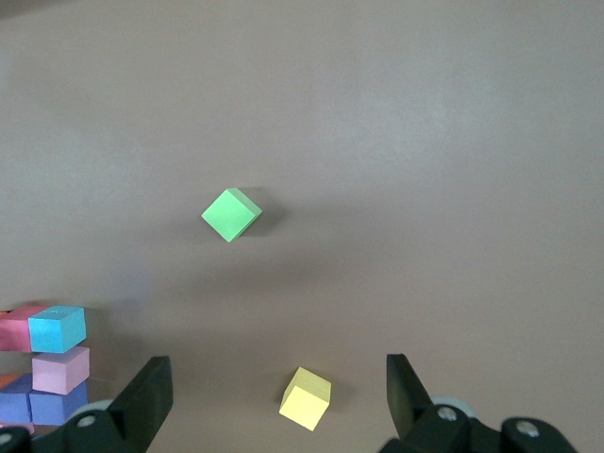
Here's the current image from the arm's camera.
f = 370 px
Operator: I want to know how far the yellow cube at pixel (306,398) is from the spot at pixel (426,169). [metres]
Robot: about 0.414 metres
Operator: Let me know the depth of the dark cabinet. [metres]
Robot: There isn't a dark cabinet in this view.
